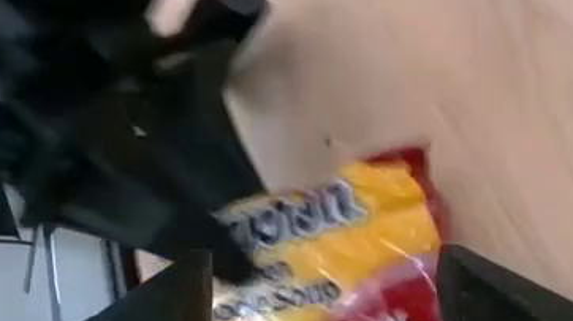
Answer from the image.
Looking through the camera, point column 235, row 103 is about 25.2 cm away.
Looking through the camera, point column 49, row 7 is about 15.3 cm away.
Looking through the camera, point column 200, row 288 is about 8.5 cm away.
Looking through the camera, point column 398, row 76 is about 19.0 cm away.
Looking through the camera, point column 458, row 287 is about 9.4 cm away.
Looking through the camera, point column 124, row 37 is about 17.4 cm away.
